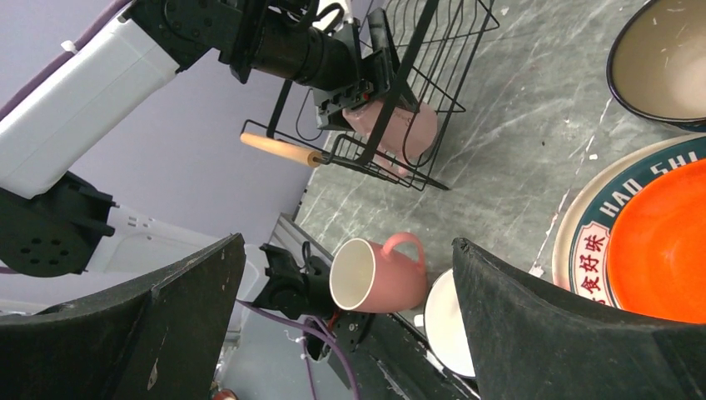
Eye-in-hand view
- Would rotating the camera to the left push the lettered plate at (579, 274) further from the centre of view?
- Yes
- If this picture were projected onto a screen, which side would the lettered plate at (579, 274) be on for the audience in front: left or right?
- Right
